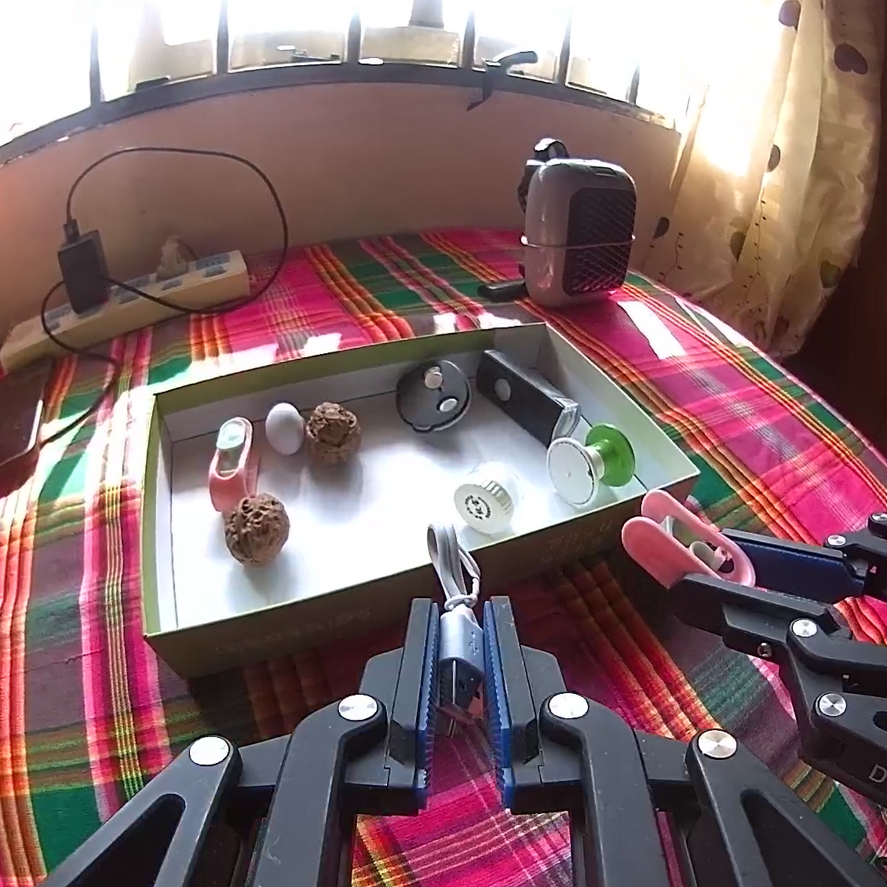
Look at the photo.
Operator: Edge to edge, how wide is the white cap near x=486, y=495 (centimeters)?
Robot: Probably around 2.7 cm.
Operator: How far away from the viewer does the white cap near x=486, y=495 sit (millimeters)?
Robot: The camera is 202 mm from the white cap near x=486, y=495.
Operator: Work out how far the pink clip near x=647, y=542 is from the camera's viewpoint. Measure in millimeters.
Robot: 146 mm, roughly.
